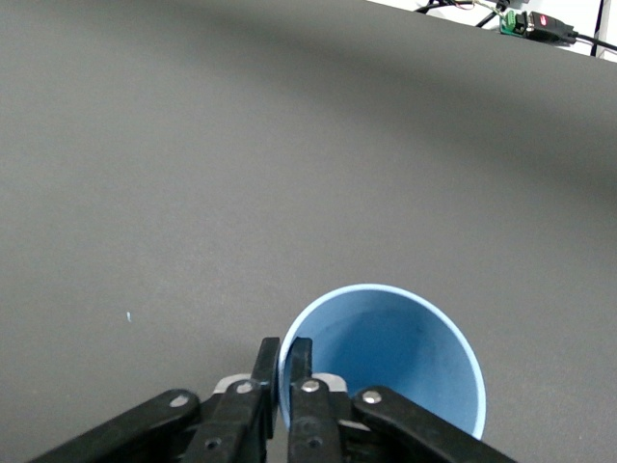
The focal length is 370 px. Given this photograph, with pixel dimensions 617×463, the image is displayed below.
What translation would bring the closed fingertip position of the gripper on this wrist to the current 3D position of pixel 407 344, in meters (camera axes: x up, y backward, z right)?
(0.010, -0.013, 0.056)

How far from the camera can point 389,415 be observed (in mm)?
103

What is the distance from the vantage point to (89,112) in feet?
1.308

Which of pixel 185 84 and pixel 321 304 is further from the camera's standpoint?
pixel 185 84

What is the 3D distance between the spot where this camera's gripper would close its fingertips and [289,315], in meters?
0.128

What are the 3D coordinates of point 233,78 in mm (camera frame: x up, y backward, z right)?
(177, -420, -88)

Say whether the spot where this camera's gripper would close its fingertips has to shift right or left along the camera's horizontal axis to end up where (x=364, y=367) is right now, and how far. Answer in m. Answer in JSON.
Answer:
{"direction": "right", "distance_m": 0.040}

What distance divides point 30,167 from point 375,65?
378 millimetres

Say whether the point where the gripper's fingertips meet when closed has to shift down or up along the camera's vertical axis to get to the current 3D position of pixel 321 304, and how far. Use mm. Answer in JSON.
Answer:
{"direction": "up", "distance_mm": 33}

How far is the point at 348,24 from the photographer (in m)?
0.462

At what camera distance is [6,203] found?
0.346 metres

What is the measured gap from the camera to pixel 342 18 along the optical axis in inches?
18.41

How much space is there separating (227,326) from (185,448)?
0.602 ft

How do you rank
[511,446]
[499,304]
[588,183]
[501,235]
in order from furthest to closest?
[588,183] → [501,235] → [499,304] → [511,446]

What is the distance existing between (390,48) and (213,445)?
0.458m

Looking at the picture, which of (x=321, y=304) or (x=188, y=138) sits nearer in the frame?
(x=321, y=304)

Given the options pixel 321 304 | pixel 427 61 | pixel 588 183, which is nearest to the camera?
pixel 321 304

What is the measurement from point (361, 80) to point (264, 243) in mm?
223

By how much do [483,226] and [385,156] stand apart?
0.111 metres

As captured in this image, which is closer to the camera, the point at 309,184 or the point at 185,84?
the point at 309,184

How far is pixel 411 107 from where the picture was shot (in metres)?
0.394

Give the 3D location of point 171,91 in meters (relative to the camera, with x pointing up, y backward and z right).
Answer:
(0.160, -0.412, -0.156)

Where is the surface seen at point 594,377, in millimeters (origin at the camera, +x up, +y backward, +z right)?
(-102, -266, 203)

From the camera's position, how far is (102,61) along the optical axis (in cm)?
43.9

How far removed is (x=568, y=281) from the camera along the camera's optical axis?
0.301 meters

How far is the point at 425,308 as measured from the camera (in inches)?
6.16

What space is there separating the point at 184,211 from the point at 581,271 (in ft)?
1.124
